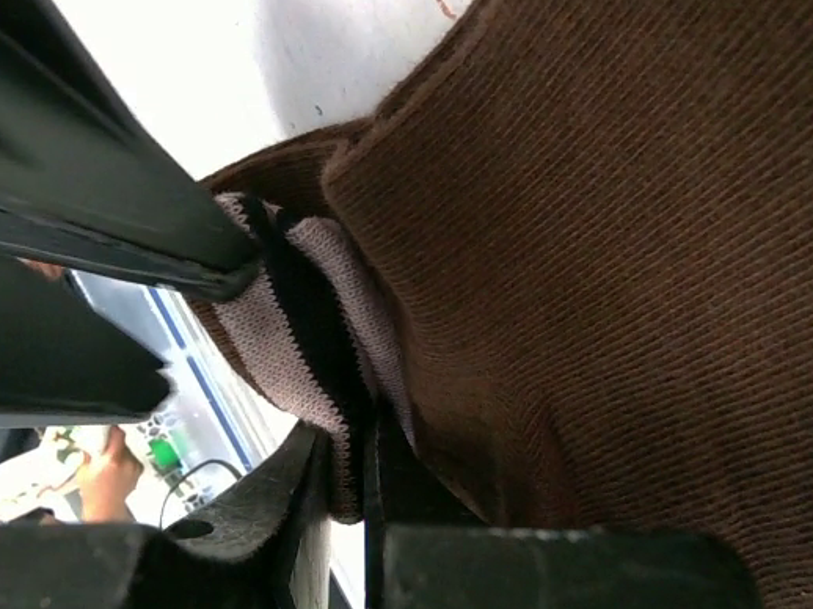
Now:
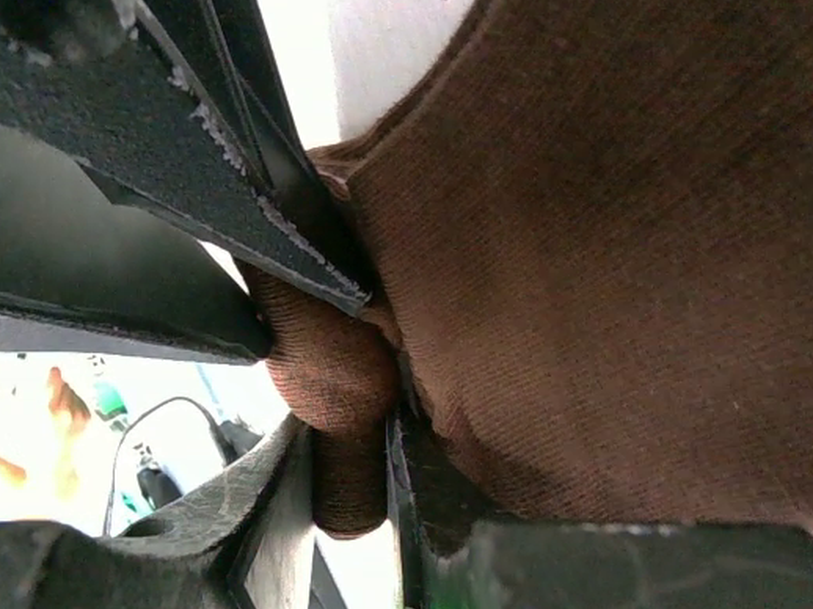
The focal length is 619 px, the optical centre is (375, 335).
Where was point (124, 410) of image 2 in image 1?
[179, 464]
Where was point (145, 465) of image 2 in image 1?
hidden
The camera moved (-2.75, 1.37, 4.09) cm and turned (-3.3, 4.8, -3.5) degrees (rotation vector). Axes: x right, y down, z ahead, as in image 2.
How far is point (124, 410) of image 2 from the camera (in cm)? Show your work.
Match in image 1: (179, 464)
Lens distortion: small
Corrected for the turn = (179, 464) rotated by (3.3, -4.8, 3.5) degrees = (116, 417)
Shift in x = 116 - 124 = -8 px, too small to triangulate
Estimated depth ≈ 77.9 cm
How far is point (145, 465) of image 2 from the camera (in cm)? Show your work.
Match in image 1: hidden, so can't triangulate
Estimated depth ≈ 71.7 cm
